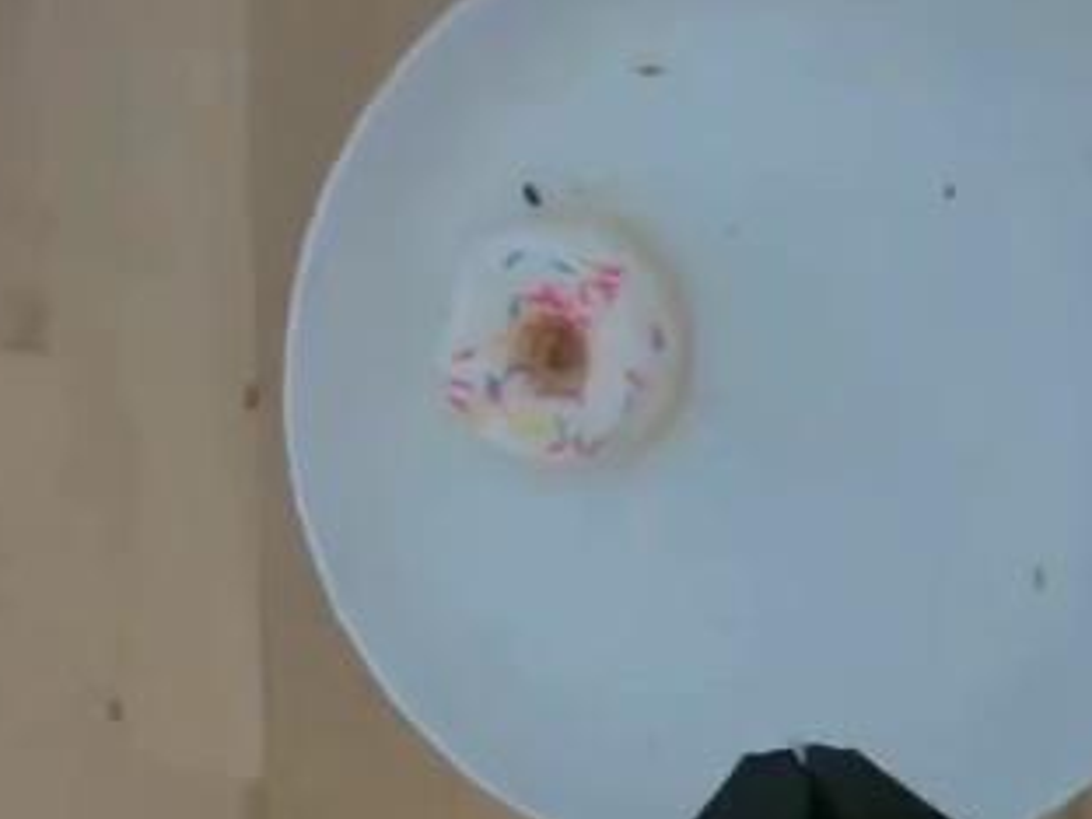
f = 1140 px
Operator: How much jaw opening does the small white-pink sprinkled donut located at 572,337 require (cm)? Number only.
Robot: 4.6
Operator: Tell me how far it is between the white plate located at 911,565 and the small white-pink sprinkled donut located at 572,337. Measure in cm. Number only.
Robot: 8.7
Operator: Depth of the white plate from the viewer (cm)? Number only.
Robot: 24.5
